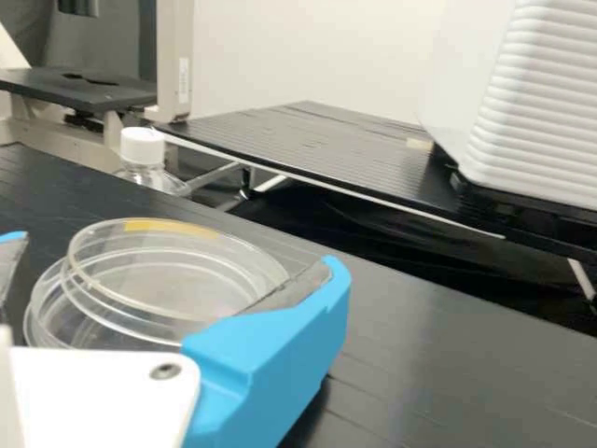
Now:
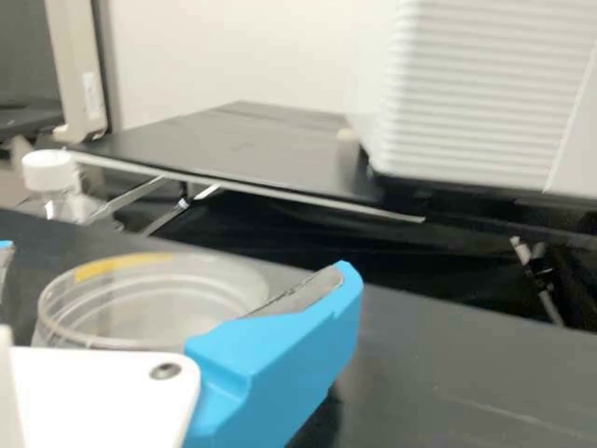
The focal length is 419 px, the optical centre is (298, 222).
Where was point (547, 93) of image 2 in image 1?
out of view
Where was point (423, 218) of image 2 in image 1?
[501, 236]
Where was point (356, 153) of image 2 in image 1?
[426, 163]
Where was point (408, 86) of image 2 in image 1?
[514, 98]
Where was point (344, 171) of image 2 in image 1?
[414, 178]
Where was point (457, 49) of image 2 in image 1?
[571, 66]
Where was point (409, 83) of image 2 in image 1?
[516, 96]
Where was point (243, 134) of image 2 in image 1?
[314, 133]
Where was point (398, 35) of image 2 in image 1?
[511, 46]
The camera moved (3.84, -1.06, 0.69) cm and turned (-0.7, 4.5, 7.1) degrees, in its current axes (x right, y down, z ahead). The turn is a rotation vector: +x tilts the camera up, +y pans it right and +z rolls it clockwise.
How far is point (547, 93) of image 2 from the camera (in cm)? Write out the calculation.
Match in image 1: out of view, so can't triangulate
Estimated depth: about 29.1 cm
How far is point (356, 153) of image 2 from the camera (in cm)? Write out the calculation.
Match in image 1: (426, 163)
Lens distortion: small
Without the rotation = (426, 163) rotated by (0.7, -4.5, -7.1) degrees = (383, 146)
Parallax in x = 383 - 356 = 27 px
Pixels from centre = 383 - 298 = 85 px
Depth = (focal length * move right - pixels from centre * move ahead) / parallax = (419 * 3.84 - 85 * 0.69) / 27 = (1608.96 - 58.65) / 27 = 1550.31 / 27 = 57.4 cm
